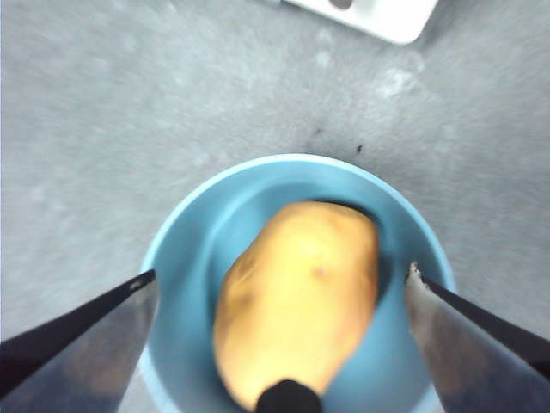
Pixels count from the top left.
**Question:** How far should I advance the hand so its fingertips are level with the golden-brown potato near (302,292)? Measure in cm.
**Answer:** 0.9 centimetres

